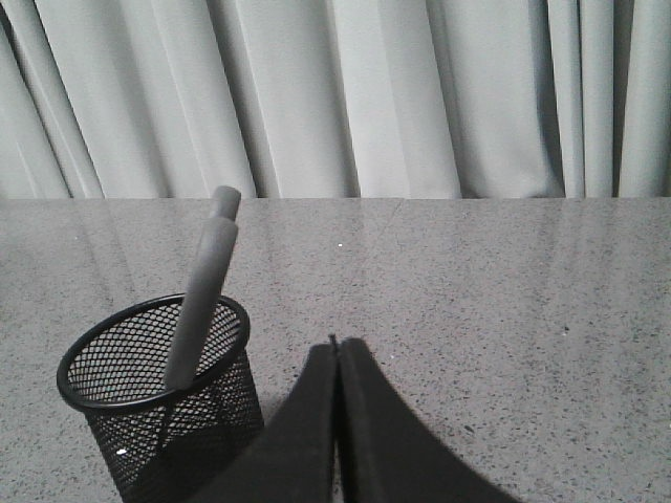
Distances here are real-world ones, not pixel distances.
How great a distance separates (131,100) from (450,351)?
1.999 feet

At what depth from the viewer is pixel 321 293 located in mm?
461

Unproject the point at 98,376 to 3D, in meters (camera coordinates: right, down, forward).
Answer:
(-0.123, 0.069, 0.263)

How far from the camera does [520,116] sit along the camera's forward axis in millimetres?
600

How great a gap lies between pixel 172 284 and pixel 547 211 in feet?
1.304

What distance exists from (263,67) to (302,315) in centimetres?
35.2

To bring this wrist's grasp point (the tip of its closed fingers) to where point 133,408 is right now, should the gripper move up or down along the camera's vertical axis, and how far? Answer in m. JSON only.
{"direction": "down", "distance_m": 0.035}

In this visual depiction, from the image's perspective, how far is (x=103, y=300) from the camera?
50.6cm

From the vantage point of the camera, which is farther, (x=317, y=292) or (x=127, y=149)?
(x=127, y=149)

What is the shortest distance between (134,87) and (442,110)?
445mm

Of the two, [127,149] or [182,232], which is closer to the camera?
[182,232]

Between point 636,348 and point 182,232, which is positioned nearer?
point 636,348

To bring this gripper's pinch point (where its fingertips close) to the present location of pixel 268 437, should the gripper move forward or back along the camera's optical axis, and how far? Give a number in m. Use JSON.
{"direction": "back", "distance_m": 0.041}

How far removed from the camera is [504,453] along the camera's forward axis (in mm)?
280

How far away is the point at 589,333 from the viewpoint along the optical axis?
36.1 cm

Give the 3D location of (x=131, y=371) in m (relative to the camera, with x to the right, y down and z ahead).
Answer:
(-0.113, 0.071, 0.282)

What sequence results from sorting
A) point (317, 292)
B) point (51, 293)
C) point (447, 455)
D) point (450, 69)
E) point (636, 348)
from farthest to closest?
point (450, 69), point (51, 293), point (317, 292), point (636, 348), point (447, 455)

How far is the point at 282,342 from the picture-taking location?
401 mm

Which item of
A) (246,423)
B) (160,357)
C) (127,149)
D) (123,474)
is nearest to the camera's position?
(123,474)

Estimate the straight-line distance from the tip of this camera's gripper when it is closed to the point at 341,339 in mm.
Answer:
282

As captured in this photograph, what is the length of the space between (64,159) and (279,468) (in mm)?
888

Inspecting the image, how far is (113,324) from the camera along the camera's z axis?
0.907ft

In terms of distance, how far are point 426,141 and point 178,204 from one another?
1.197 ft

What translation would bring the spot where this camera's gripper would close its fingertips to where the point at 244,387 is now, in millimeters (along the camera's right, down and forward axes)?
(-47, 40, 134)

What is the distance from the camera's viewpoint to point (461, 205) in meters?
0.592

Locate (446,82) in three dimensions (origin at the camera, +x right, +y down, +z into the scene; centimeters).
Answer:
(12.6, -18.8, 61.1)

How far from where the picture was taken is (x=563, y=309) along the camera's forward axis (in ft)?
1.277
